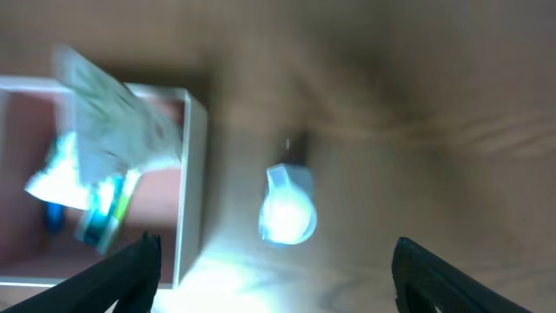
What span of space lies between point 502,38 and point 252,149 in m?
0.368

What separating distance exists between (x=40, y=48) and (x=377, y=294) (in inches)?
20.88

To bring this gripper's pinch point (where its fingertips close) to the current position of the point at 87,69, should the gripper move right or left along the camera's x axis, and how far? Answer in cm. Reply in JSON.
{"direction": "left", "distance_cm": 11.0}

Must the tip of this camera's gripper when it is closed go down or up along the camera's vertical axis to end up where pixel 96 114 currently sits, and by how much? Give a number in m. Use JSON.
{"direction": "up", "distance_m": 0.060}

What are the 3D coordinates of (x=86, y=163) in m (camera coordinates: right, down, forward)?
(-0.107, 0.005, 0.159)

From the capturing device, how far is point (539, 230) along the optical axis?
371 mm

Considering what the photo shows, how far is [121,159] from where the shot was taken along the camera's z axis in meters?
0.188

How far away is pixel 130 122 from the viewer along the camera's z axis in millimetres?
200

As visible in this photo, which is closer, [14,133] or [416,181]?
[14,133]

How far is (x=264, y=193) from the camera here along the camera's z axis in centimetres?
35.9

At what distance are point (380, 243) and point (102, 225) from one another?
1.144ft

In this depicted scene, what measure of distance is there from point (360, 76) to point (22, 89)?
14.78 inches

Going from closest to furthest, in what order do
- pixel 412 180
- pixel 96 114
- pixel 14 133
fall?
pixel 96 114 → pixel 14 133 → pixel 412 180

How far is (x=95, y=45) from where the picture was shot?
35.5cm

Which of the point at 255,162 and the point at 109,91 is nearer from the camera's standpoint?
the point at 109,91

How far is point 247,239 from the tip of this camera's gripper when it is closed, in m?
0.273

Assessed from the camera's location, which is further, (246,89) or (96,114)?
(246,89)

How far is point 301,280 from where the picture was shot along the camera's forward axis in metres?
0.357

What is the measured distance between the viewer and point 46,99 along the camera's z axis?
1.064 ft

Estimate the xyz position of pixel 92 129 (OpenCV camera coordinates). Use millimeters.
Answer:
(-108, -15, 166)

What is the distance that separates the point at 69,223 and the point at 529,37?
0.646m

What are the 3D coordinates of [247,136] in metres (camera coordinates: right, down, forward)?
(-0.036, -0.024, 0.361)

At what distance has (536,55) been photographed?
37.8cm

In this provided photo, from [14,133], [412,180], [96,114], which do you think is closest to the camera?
[96,114]

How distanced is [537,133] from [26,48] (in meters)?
0.673

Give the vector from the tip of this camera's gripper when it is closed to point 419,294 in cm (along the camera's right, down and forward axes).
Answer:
(4.1, 0.4, -1.6)

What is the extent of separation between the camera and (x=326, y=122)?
0.365 meters
